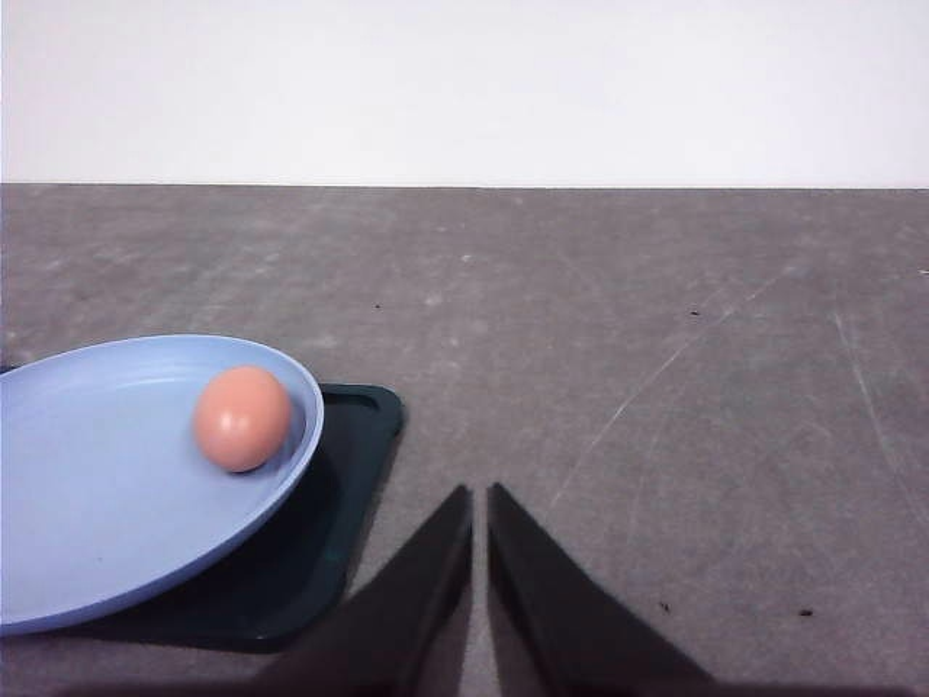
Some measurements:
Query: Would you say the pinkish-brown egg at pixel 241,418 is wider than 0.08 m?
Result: No.
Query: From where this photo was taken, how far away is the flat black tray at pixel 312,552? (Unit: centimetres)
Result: Depth: 27.6 cm.
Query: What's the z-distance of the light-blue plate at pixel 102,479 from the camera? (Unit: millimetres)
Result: Depth: 311 mm.
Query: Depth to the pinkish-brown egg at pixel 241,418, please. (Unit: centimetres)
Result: Looks like 29.3 cm.
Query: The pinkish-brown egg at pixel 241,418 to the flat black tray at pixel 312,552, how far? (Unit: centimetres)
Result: approx 6.7 cm
